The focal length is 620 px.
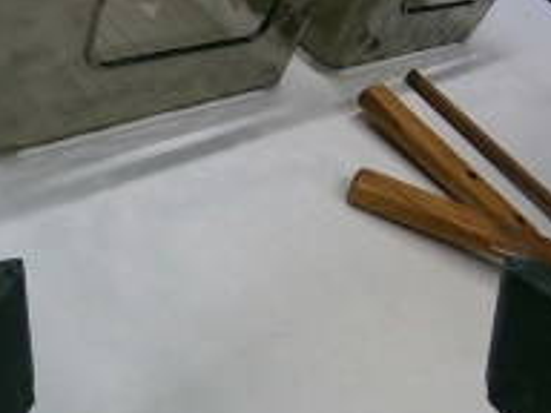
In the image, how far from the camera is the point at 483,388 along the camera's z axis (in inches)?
8.24

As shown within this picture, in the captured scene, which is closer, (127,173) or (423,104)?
(127,173)

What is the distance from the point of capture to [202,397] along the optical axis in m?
0.17

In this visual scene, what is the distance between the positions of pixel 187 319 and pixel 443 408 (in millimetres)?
85

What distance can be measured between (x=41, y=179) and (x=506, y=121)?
258 millimetres

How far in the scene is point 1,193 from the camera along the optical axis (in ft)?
0.62

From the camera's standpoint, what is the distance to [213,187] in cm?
22.9

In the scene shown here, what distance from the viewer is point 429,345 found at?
21.4 centimetres

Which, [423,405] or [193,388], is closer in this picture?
[193,388]

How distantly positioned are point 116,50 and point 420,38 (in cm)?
20.8

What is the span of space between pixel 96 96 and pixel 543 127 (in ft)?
0.87

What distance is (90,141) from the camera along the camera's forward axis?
0.22 m

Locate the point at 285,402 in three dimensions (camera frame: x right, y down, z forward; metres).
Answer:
(0.003, 0.056, 0.176)

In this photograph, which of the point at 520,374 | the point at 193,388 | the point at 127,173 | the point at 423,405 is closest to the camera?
the point at 520,374

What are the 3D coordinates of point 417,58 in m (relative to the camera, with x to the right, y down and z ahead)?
(0.079, -0.083, 0.370)

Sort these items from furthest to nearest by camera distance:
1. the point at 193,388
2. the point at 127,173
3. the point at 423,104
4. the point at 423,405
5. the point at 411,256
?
the point at 423,104
the point at 411,256
the point at 127,173
the point at 423,405
the point at 193,388

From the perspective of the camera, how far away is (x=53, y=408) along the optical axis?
0.485 ft

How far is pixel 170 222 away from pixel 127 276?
1.15 inches

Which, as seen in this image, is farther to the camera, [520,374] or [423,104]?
[423,104]

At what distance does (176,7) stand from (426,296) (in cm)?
13.4

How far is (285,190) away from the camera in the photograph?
24.4 centimetres

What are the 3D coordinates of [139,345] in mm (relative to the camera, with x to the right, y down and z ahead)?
(-39, 39, 170)

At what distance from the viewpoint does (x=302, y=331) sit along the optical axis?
0.20 metres
